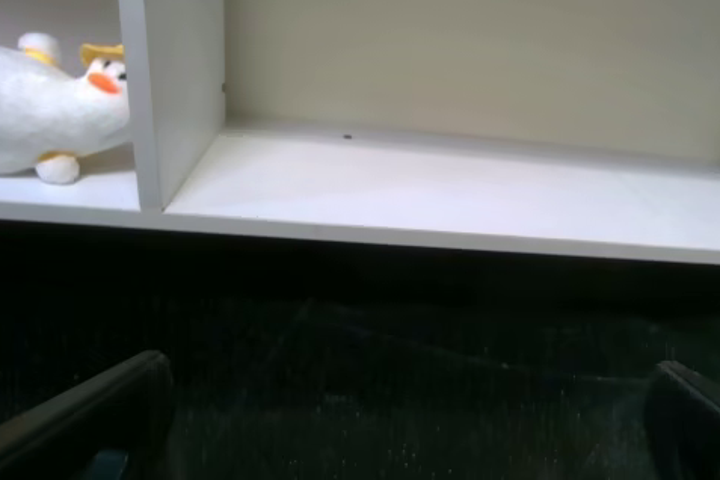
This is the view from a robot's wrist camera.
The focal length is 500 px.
Is the white duck seen at (12,110) found on the right side of the jaws from the camera's view?
1) Yes
2) No
2) No
After going 10 cm forward, am I still short of the white duck seen at (12,110)?
1) Yes
2) No
1) Yes
